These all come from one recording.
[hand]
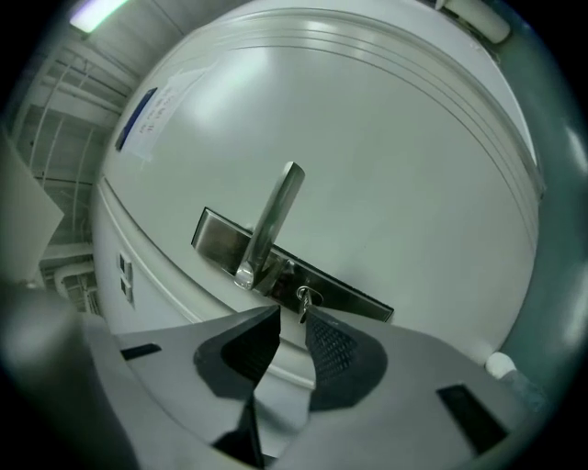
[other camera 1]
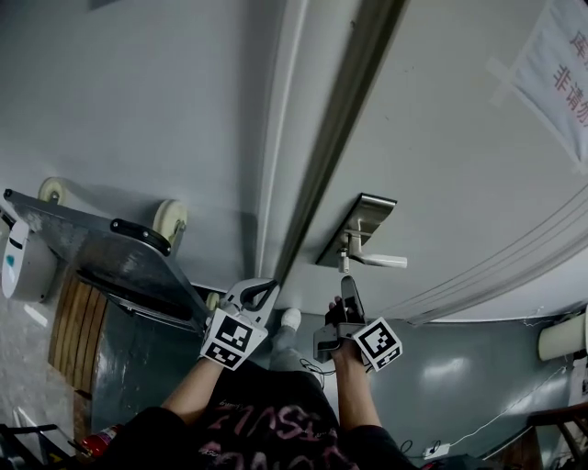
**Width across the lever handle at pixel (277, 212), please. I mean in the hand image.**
approx. 2.0 centimeters

